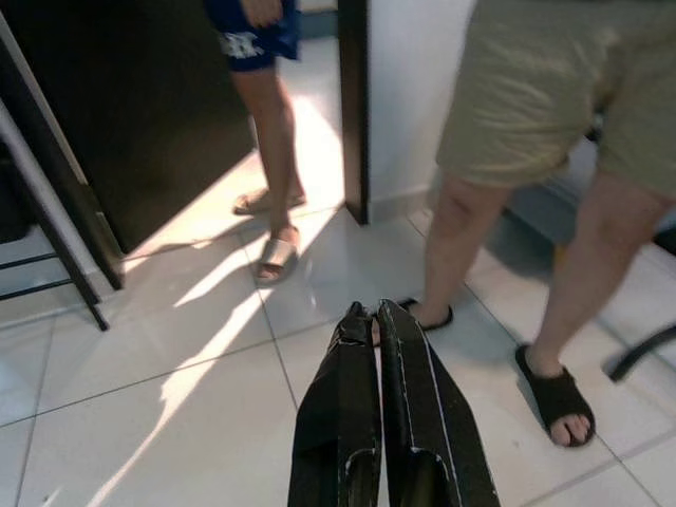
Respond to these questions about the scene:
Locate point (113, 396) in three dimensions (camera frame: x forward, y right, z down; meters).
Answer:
(0.921, -0.489, 0.308)

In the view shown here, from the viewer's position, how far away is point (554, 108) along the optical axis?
0.554 metres

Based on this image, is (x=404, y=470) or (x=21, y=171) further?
(x=21, y=171)

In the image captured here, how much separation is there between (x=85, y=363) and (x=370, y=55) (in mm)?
986

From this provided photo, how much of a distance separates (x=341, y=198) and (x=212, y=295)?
55.6 cm

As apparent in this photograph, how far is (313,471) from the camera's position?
6.4 centimetres

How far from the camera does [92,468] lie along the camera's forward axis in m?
0.815

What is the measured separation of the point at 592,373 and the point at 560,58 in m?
0.719

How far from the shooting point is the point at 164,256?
4.129 ft

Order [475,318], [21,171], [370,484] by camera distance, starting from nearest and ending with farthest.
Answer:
[370,484]
[21,171]
[475,318]

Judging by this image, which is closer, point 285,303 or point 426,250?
point 426,250

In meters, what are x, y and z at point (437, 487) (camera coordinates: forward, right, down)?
(0.062, 0.014, 0.034)

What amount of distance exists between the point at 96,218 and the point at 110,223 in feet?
0.199

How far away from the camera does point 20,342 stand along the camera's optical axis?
103.1 centimetres

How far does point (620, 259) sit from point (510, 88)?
1.078 ft

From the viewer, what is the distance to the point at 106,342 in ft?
3.363

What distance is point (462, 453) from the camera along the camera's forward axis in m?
0.065

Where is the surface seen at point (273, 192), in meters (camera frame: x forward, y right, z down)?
(1.175, -0.187, -0.162)

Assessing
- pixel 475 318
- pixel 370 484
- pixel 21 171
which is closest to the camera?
pixel 370 484

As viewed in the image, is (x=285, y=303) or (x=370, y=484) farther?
(x=285, y=303)

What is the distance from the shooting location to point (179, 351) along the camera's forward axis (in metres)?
1.003

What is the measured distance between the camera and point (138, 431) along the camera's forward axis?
864mm

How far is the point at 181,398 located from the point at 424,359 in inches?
37.42
